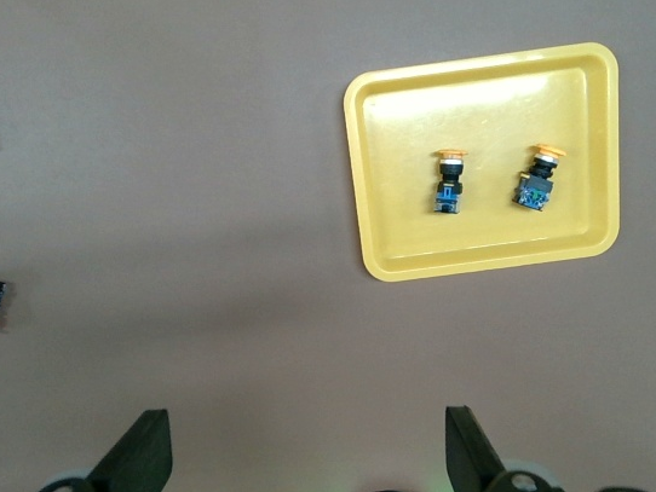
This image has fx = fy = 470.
depth to the spot at x=78, y=200 = 62.9 cm.
Euclidean the spot at x=74, y=158–the spot at x=78, y=200 = 5.4 cm.
camera range gap the spot at x=212, y=426 over the spot at x=102, y=11 = 11.9 cm.
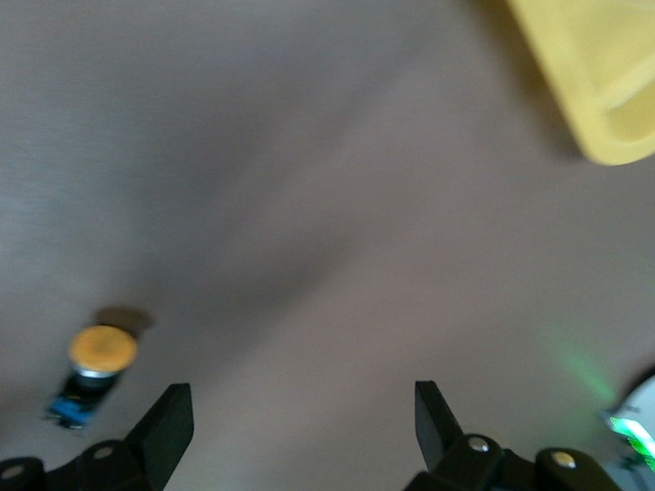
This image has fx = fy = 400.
depth to the spot at x=392, y=224 = 27.3 cm.
Euclidean the spot at x=185, y=372–the spot at x=627, y=71 = 37.7 cm.
